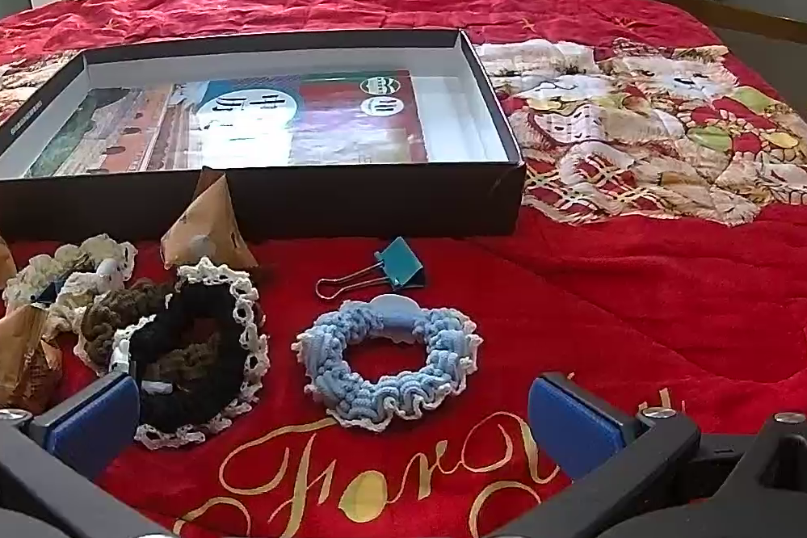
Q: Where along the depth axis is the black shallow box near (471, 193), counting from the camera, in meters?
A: 0.28 m
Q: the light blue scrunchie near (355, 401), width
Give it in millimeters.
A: 69 mm
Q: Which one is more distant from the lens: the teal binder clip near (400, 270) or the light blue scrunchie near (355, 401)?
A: the teal binder clip
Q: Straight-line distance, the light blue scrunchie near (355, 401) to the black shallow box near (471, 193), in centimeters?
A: 12 cm
